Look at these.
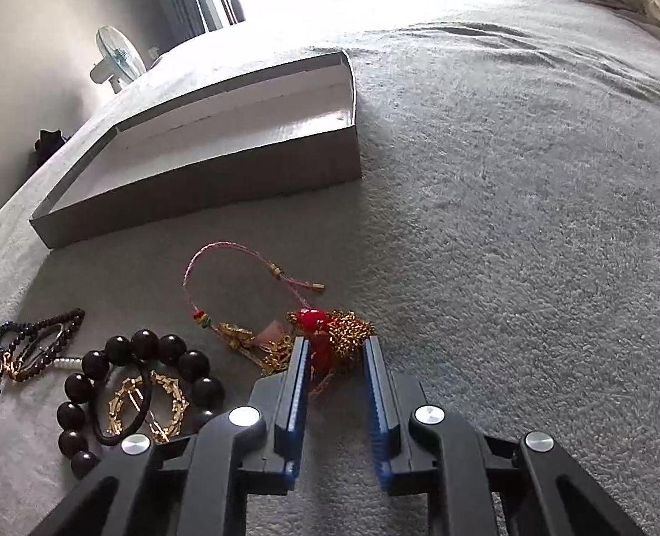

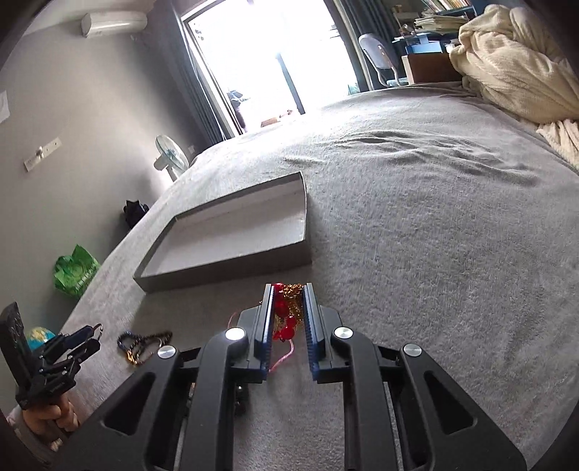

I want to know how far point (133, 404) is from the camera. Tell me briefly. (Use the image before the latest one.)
About 13.0 cm.
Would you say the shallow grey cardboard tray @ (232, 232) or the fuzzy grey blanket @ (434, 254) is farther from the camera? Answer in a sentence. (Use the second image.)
The shallow grey cardboard tray is more distant.
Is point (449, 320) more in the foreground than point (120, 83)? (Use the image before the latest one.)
yes
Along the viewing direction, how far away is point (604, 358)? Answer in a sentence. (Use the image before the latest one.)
The depth is 10.2 cm.
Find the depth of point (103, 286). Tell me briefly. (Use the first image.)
20.0 cm or so.
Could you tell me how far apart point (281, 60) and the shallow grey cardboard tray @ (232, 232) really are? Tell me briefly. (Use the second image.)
approx 261.3 cm
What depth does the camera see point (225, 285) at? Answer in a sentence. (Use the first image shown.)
It's 17.6 cm away.
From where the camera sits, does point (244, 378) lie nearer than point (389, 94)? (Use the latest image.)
yes
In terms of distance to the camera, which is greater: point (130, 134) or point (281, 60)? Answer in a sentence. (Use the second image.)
It's point (281, 60).
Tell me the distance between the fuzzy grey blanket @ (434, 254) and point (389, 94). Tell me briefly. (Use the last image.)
91.2 cm
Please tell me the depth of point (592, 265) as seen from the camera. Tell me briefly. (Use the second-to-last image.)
Looks like 13.0 cm.
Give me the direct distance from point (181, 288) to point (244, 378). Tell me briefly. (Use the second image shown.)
27.8 cm
